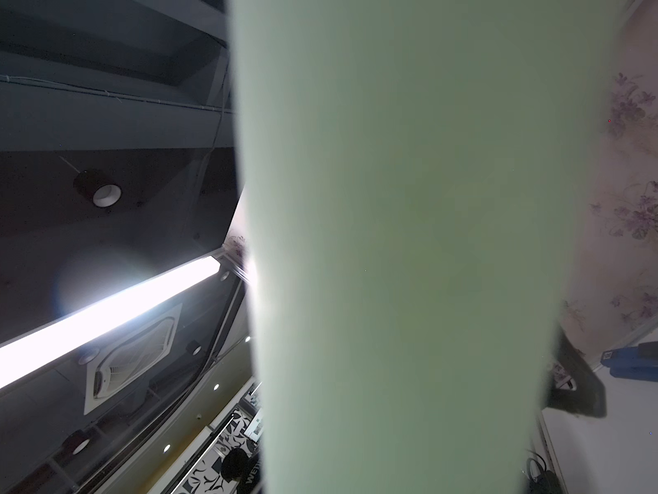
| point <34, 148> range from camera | 65.1 inches |
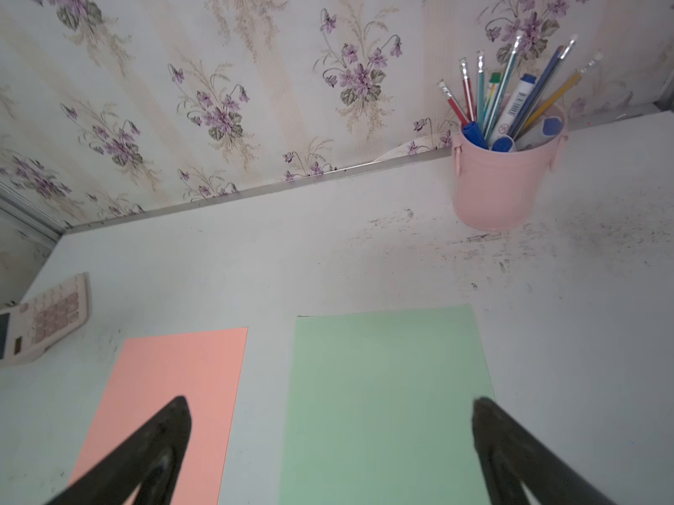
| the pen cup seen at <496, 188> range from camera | 12.6 inches |
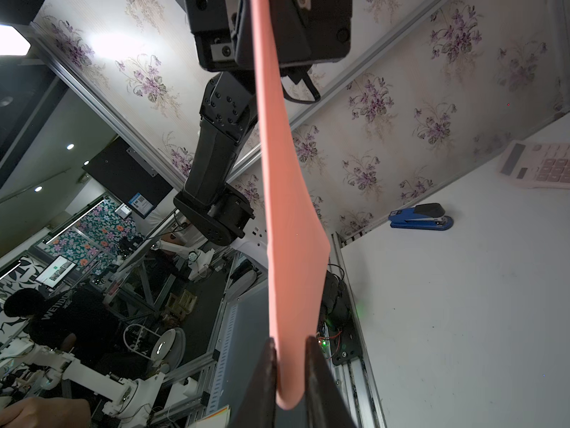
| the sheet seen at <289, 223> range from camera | 3.9 inches |
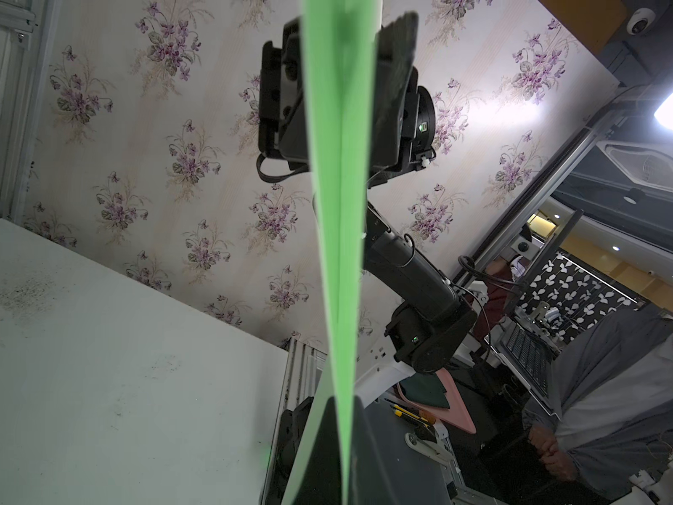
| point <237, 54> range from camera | 22.7 inches |
